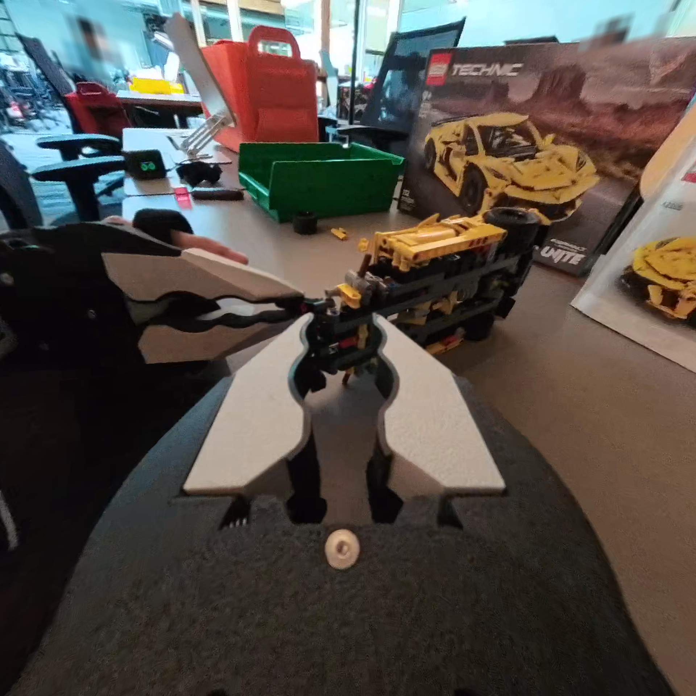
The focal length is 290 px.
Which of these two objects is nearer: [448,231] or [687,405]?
[448,231]

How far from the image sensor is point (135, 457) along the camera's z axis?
0.586 feet

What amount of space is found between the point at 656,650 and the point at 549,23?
16.676 ft

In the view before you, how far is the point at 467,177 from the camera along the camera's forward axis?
0.53 metres

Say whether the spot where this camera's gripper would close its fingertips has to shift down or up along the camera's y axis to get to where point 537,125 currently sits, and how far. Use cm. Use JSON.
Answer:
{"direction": "up", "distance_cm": 31.3}

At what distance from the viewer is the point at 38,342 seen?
170 mm

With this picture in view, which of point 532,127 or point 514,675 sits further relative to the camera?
point 532,127

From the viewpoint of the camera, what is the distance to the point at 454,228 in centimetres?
24.0

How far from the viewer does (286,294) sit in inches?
6.44

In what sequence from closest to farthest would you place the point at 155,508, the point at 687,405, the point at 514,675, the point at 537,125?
1. the point at 514,675
2. the point at 155,508
3. the point at 687,405
4. the point at 537,125

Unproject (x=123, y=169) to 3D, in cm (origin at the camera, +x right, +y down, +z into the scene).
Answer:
(-62.6, -49.9, 81.6)

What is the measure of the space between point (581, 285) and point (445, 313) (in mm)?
331

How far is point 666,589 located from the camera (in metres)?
0.16

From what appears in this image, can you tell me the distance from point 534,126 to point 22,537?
694mm

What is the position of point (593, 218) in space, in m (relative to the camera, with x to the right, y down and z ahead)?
(0.352, -0.186, 0.419)

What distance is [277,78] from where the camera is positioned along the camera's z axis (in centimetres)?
87.9

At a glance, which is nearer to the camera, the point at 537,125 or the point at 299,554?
the point at 299,554

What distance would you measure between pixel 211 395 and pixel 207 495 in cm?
3.2

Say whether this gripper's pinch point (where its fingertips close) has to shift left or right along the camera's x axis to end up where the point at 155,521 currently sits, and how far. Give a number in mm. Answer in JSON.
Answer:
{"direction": "left", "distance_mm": 37}

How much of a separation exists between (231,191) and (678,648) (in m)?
0.81

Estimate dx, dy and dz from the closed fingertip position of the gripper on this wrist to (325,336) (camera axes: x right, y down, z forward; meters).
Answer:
(-0.014, 0.007, 0.043)

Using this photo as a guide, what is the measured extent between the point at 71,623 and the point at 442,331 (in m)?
0.28

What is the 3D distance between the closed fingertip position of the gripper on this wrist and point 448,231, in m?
0.14

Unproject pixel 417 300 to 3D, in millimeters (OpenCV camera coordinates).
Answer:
(55, -37, 231)

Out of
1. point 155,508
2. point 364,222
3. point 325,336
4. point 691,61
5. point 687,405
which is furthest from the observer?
point 364,222

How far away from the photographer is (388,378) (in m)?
0.10

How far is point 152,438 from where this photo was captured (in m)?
0.19
